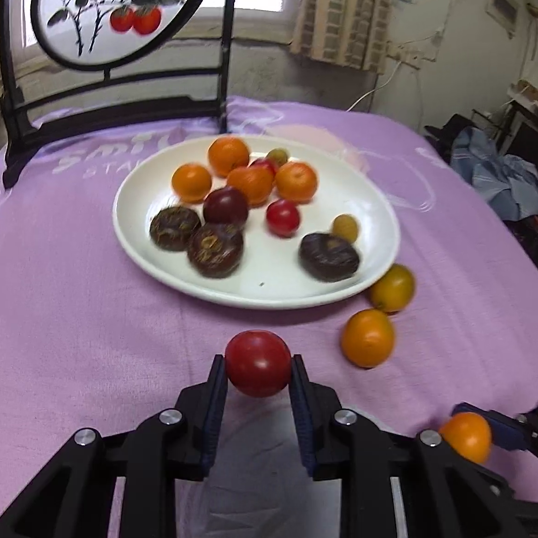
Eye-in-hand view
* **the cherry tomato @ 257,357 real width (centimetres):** 2.7
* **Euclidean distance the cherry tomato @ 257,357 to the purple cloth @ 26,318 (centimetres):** 19.3
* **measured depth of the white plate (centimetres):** 21.0
